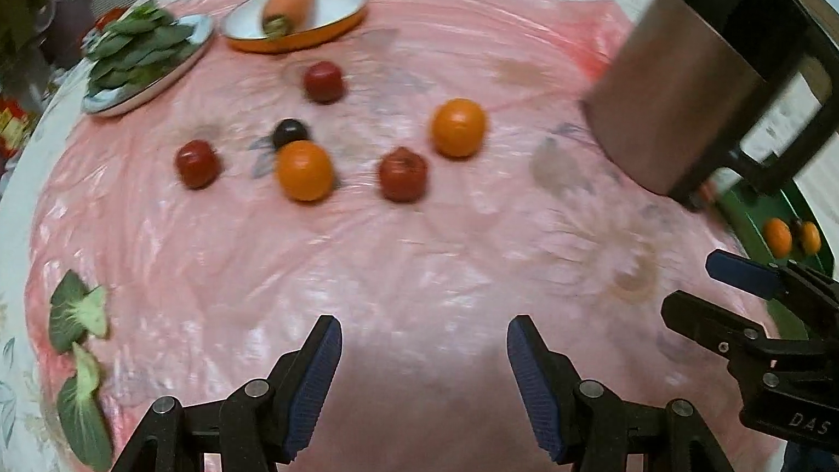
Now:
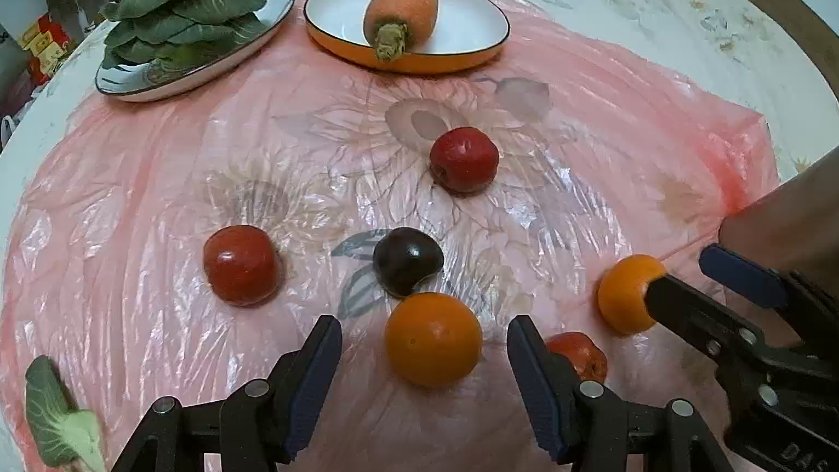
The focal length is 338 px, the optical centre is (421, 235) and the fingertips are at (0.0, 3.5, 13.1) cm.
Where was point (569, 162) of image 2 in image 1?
[406, 68]
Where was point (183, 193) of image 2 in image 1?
[159, 143]
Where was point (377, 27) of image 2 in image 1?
[266, 23]
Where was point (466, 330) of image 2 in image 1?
[320, 158]
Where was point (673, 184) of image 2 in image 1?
[512, 65]
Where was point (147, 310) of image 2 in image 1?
[141, 208]
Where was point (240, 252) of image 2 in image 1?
[194, 151]
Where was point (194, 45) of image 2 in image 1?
[153, 65]
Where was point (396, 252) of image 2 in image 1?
[281, 132]
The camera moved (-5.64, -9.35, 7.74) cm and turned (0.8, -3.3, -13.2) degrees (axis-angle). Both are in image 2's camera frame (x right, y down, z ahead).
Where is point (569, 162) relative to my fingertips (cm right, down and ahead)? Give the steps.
Match in image 1: (406, 68)
Lens distortion: too large to triangulate
Depth ≈ 19.1 cm
Right of the camera ≈ 9.2 cm
Down from the camera ≈ -4.5 cm
Offset = (right, down, depth) − fingertips = (9.2, -4.5, 19.1) − (0.0, 3.5, 13.1) = (9.2, -8.0, 6.0) cm
Is that point where the fingertips would close? no
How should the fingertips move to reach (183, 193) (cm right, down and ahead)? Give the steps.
Match in image 1: (159, 143)
Lens distortion: too large to triangulate
Depth ≈ 13.8 cm
Right of the camera ≈ -12.0 cm
Down from the camera ≈ -2.1 cm
Offset = (right, down, depth) − fingertips = (-12.0, -2.1, 13.8) − (0.0, 3.5, 13.1) = (-12.0, -5.6, 0.7) cm
Is that point where the fingertips would close? no
